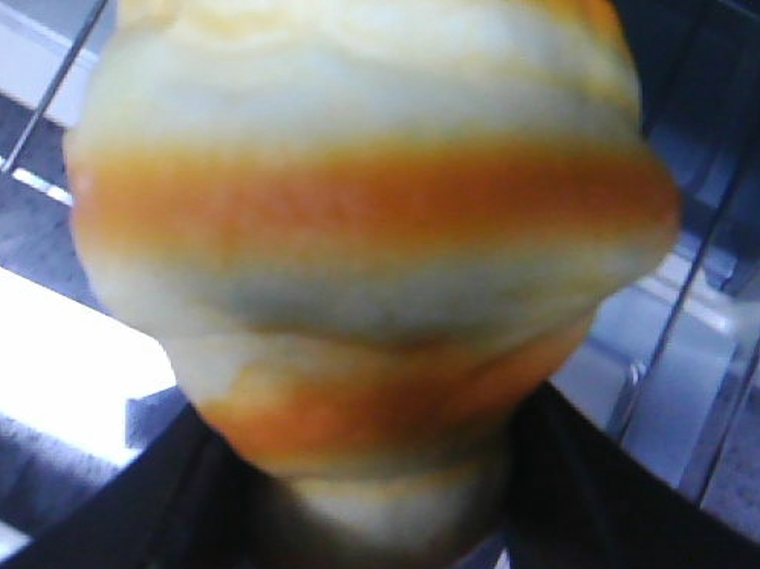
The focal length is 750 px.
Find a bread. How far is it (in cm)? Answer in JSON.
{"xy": [367, 179], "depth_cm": 7.0}
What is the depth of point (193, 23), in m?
0.08
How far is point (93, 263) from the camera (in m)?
0.08
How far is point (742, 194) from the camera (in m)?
0.21
